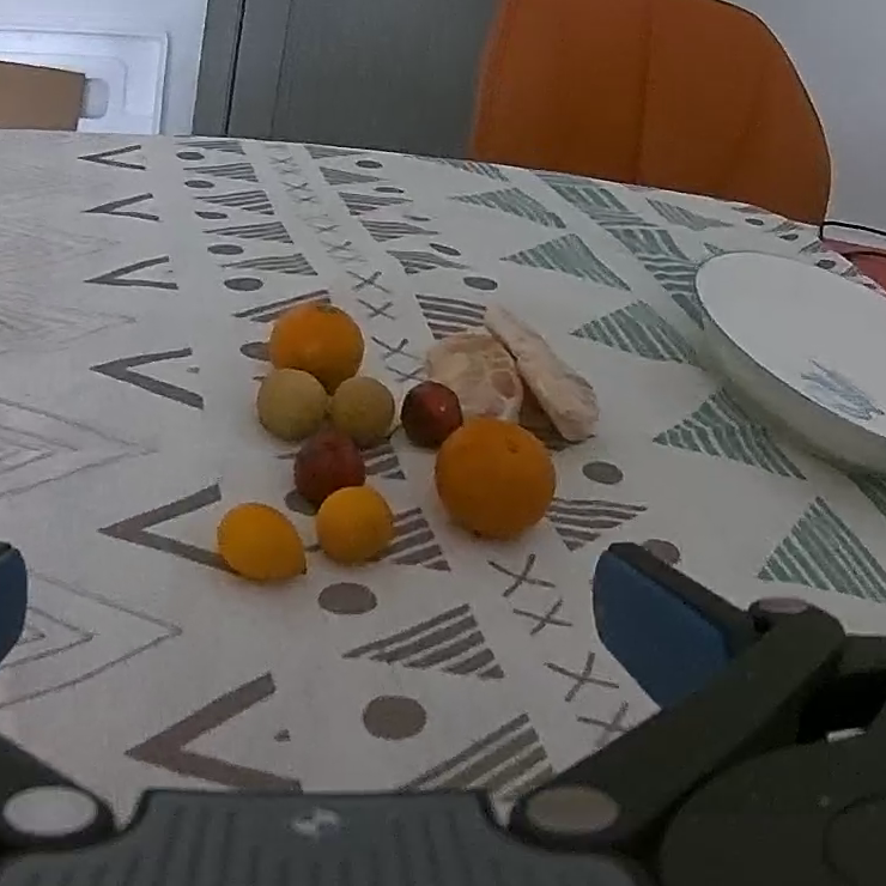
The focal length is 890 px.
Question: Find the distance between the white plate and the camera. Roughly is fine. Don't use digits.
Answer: Eighteen inches.

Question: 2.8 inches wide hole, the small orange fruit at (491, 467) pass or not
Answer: Yes.

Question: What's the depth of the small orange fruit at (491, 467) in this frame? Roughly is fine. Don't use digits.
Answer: Twelve inches.

